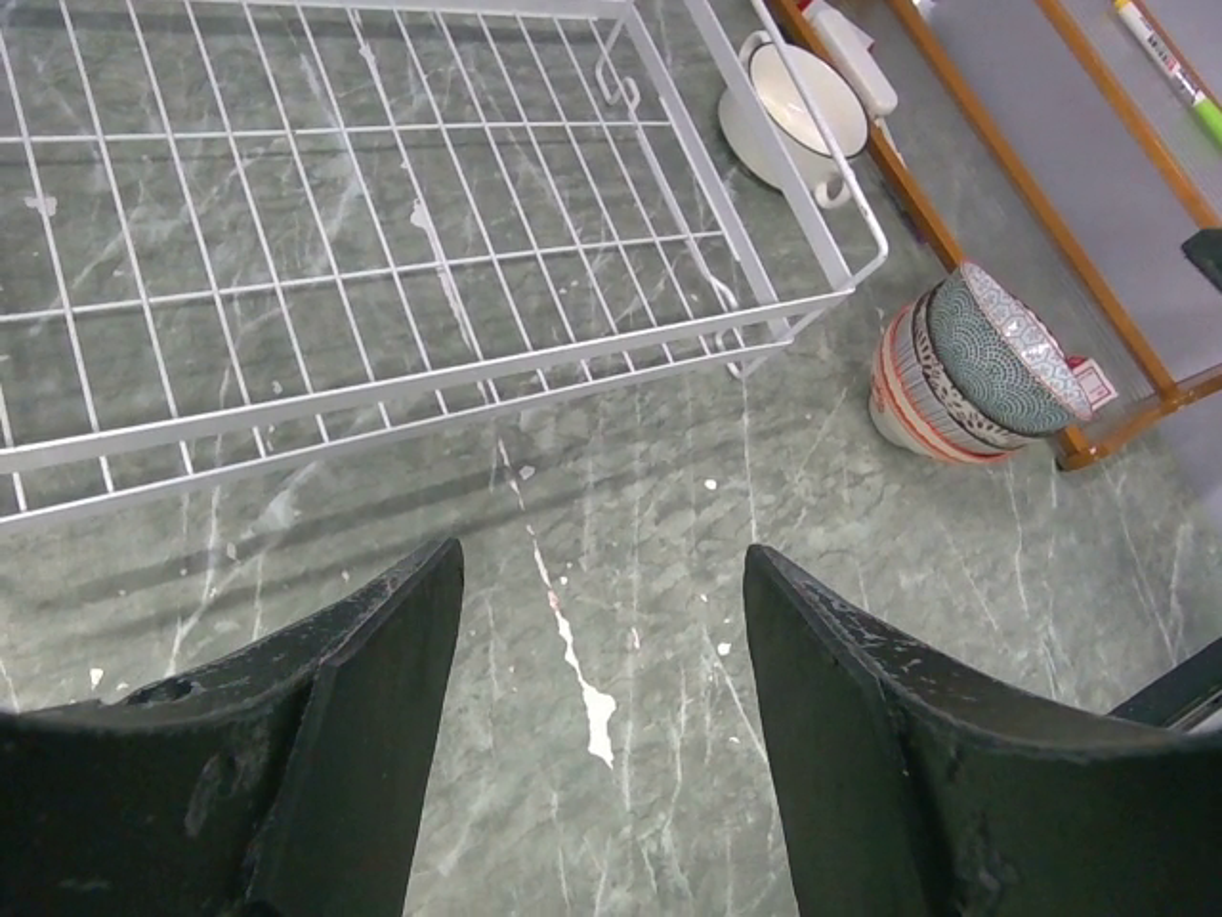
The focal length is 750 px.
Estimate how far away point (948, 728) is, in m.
0.06
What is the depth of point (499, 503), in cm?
38.3
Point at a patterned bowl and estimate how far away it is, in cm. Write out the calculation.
Pixel: (999, 354)
Opposite edges: (935, 292), (1068, 425)
Size in pixels = √((1068 − 935)² + (425 − 292)²) = 188 px
Real size ≈ 10.3 cm
Depth = focal length × real size / size in pixels = 750 × 10.3 / 188 = 41.1 cm
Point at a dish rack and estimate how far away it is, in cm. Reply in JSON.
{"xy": [312, 230], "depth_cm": 39.7}
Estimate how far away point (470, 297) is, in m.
0.42
